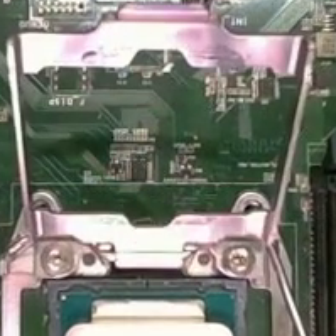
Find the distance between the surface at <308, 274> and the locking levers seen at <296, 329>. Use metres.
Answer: 0.015 metres
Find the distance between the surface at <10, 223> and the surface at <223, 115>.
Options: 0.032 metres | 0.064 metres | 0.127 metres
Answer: 0.064 metres
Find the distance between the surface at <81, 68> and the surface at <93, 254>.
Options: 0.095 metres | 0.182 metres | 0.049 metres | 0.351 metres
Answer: 0.049 metres
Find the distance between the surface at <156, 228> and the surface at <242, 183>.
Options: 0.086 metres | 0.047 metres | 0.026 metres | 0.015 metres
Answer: 0.026 metres
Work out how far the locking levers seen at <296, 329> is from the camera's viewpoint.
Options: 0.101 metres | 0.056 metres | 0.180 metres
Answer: 0.180 metres
